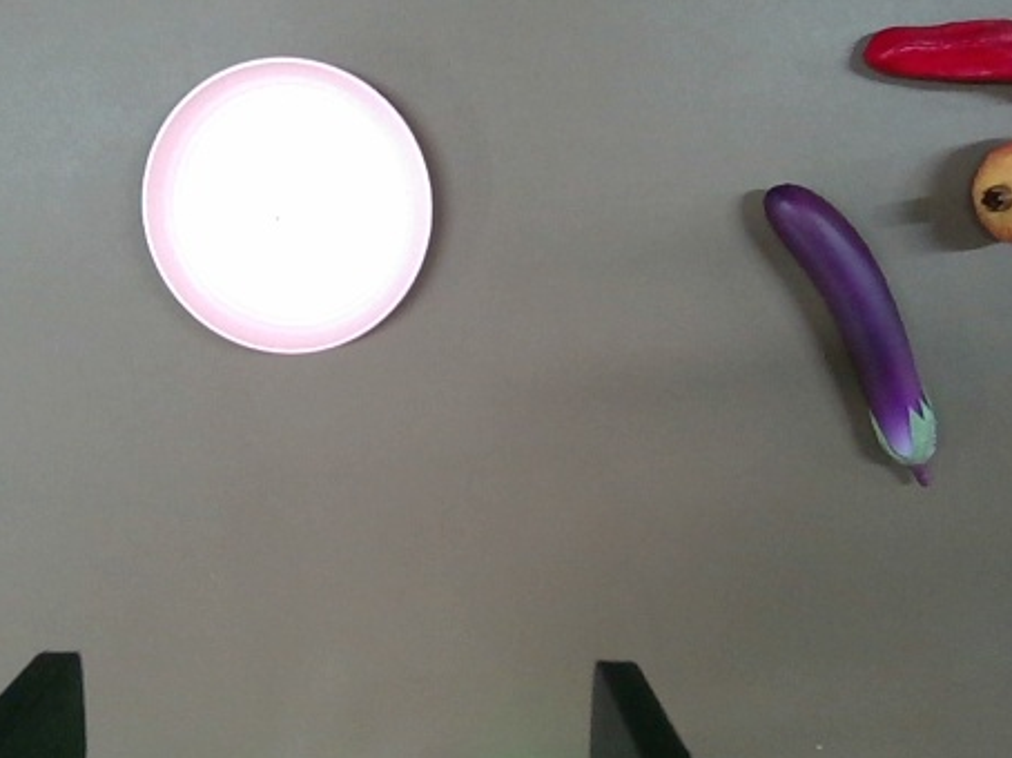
Does the width of the pink plate exceed 30 cm? Reply YES or NO.
NO

How far is the eggplant from me, looking through this camera? Report lengths in cm.
The distance from the camera to the eggplant comes out to 58.6 cm.

